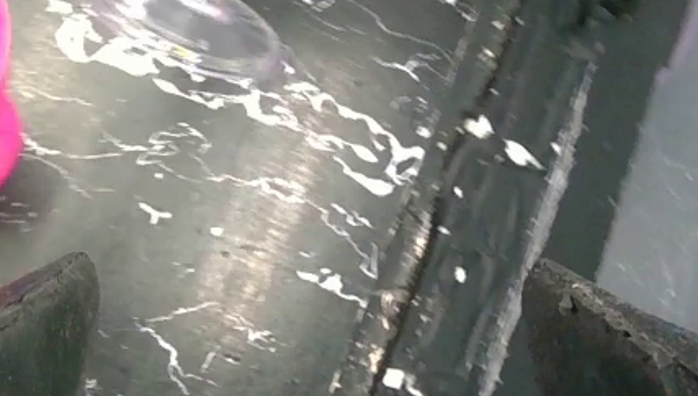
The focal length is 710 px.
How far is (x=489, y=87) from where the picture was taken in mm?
456

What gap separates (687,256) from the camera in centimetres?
52.6

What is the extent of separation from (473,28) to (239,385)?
0.855 feet

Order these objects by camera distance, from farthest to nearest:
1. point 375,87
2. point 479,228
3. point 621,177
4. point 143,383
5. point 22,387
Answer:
point 621,177, point 479,228, point 375,87, point 143,383, point 22,387

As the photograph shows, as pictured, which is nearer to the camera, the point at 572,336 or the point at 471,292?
the point at 572,336

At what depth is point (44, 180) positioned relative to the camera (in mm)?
336

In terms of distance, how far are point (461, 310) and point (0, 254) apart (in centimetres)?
26.2

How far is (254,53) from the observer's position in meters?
0.39

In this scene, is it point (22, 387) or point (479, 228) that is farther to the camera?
point (479, 228)

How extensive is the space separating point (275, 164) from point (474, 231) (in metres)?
0.14

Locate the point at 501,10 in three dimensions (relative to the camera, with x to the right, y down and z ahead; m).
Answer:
(0.099, -0.122, 0.463)

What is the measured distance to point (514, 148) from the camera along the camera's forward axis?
46.1 centimetres

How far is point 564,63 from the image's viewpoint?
1.581 ft

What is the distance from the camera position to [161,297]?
35.9 cm

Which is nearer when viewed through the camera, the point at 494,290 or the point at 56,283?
the point at 56,283

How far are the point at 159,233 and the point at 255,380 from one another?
95 mm

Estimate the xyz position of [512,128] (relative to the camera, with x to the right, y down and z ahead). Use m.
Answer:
(0.105, -0.045, 0.461)

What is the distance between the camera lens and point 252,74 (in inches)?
15.16

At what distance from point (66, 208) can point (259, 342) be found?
4.83 inches

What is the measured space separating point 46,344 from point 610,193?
0.44 meters

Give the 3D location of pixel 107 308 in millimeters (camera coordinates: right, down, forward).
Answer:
(-120, 55, 347)

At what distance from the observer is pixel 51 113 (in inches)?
13.31

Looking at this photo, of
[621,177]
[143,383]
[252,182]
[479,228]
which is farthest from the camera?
[621,177]
